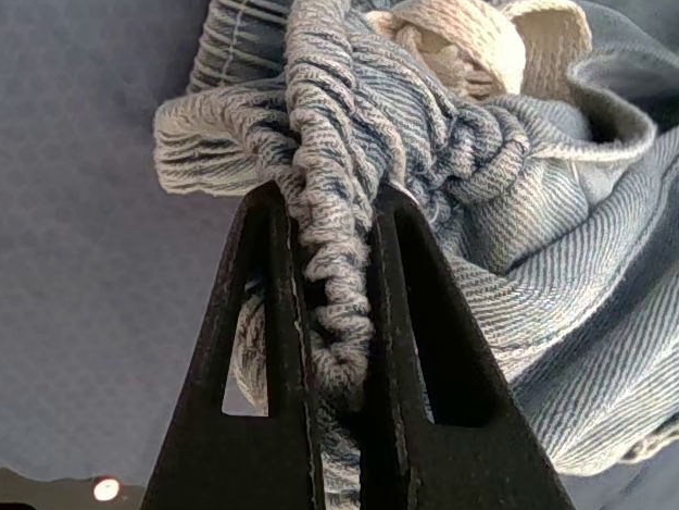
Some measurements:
For point <35, 100> and point <665, 496>, which is farther from the camera?
Point <665, 496> lies farther out.
For point <122, 434> and point <88, 141>, which is farther from the camera?
Point <122, 434> lies farther out.
Checking: how far is point <57, 238> from my camera right now in meters?
I'd say 0.228 m.
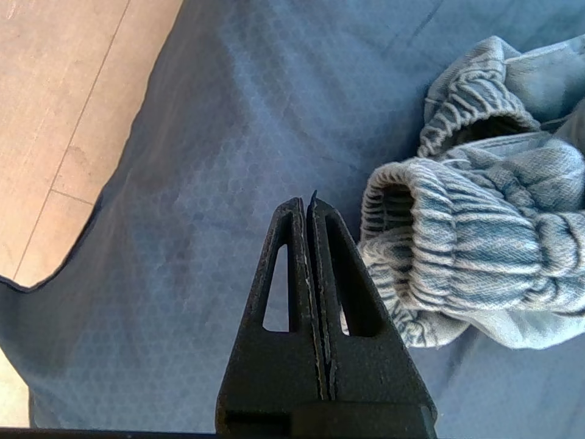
For point <114, 53> and point <177, 366>, which is farther from the camera?
Point <114, 53> lies farther out.
For point <219, 223> and point <27, 300>, which is farther from the camera?
Point <27, 300> lies farther out.
Checking: how far is point <210, 281> from my camera right now in meters?
I'd say 0.219 m.
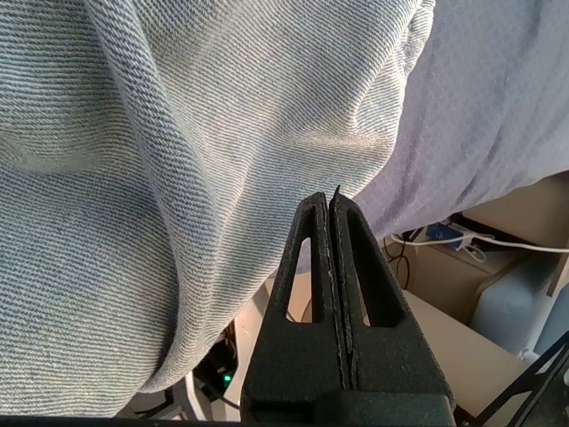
For point <283, 92> and point <45, 294>, which is farther from the camera?
Point <283, 92> lies farther out.
For point <541, 287> and point <186, 261>, which is farther from the camera?
Point <541, 287> lies farther out.
Checking: how far is the shorts at <90, 178> from my camera right now in meters?
I'd say 0.122 m.
